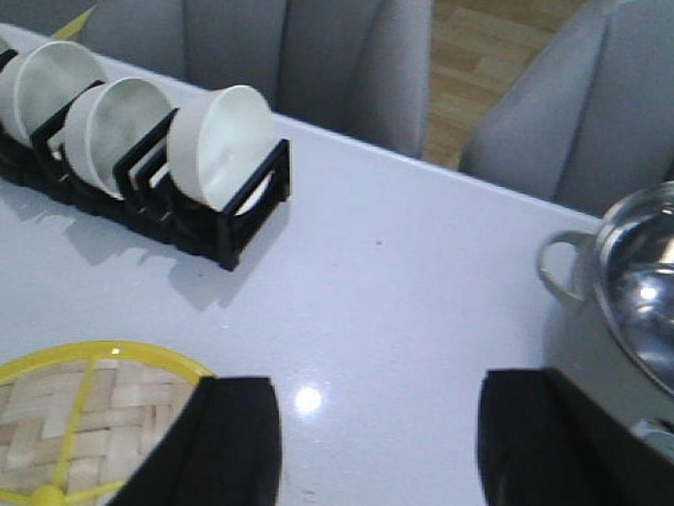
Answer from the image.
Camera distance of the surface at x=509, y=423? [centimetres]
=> Around 9.5 cm.
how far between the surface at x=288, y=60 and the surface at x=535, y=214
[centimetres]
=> Approximately 40.2 cm.
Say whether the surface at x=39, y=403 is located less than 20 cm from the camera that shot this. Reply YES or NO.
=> NO
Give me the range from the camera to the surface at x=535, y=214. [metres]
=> Somewhere near 0.708 m.
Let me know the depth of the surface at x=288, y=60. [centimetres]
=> 89.4 cm.
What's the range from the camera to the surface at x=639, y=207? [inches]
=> It's about 20.5 in away.
